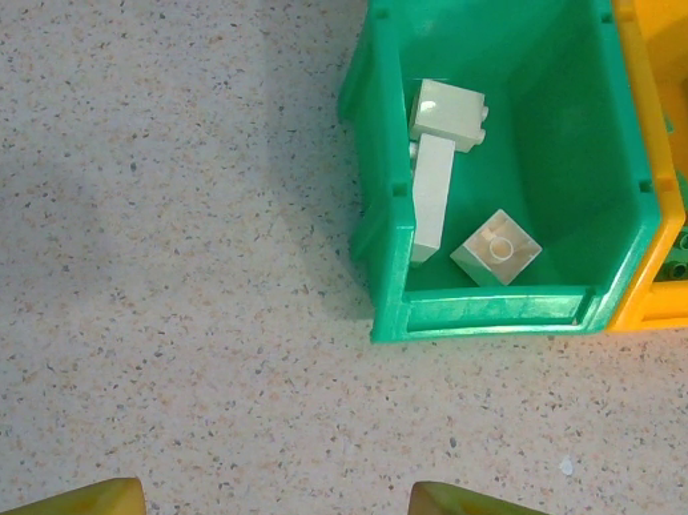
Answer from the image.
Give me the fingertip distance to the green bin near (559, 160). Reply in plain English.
The distance separating the green bin near (559, 160) from the fingertips is 27.1 cm.

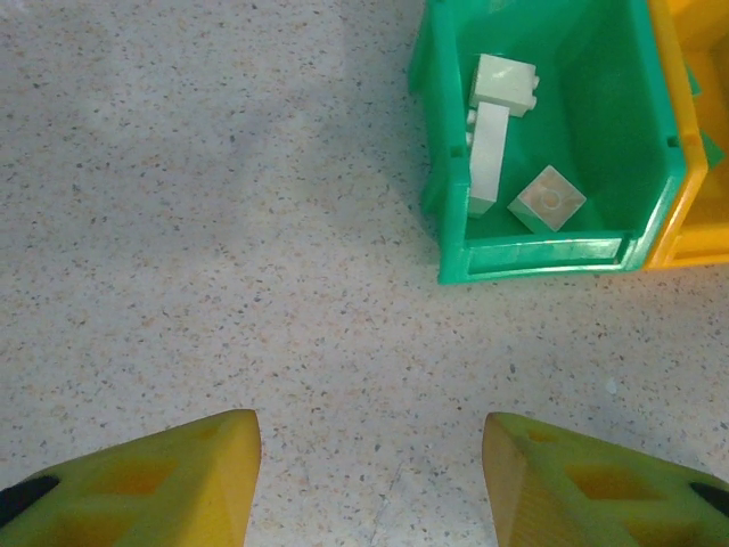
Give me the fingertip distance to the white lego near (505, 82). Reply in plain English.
The distance separating the white lego near (505, 82) from the fingertips is 27.4 cm.

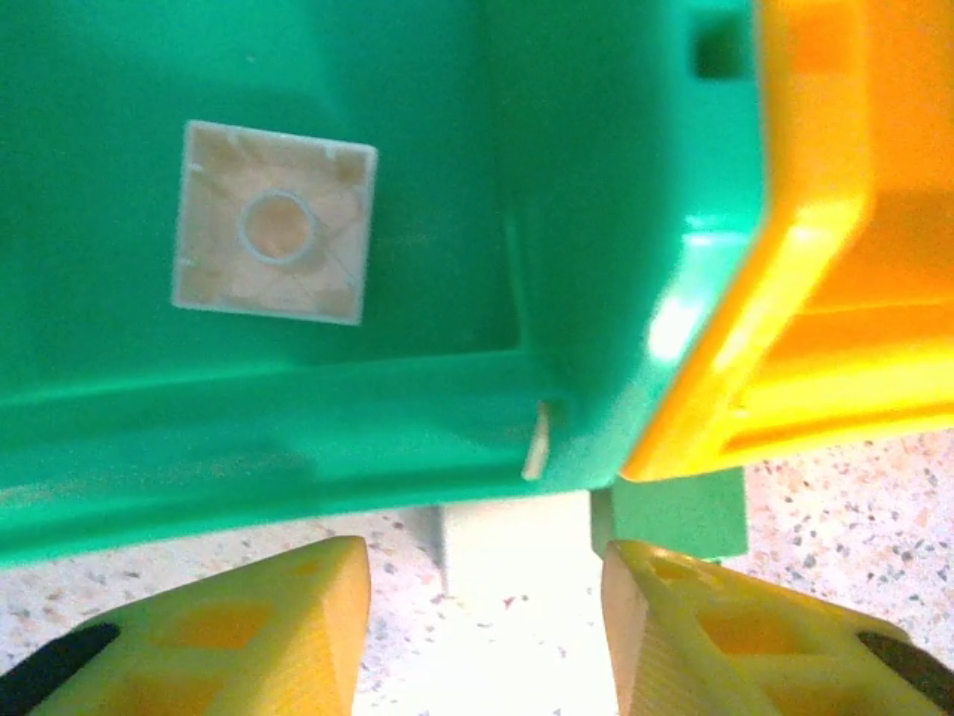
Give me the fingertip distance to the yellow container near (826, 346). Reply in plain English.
The distance separating the yellow container near (826, 346) from the fingertips is 6.7 cm.

